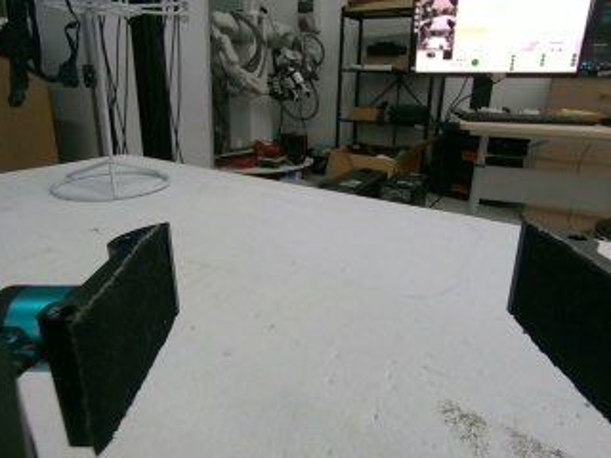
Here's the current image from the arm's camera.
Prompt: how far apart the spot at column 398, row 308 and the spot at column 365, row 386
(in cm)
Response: about 7.6 centimeters

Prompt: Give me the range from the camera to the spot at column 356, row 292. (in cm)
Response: about 27.6 centimeters

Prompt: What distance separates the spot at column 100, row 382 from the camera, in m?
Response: about 0.066 meters

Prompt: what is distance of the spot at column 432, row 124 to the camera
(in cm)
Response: about 300.1 centimeters

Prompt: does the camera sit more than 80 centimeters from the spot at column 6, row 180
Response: no

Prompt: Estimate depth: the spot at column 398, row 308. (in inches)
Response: about 10.2 inches

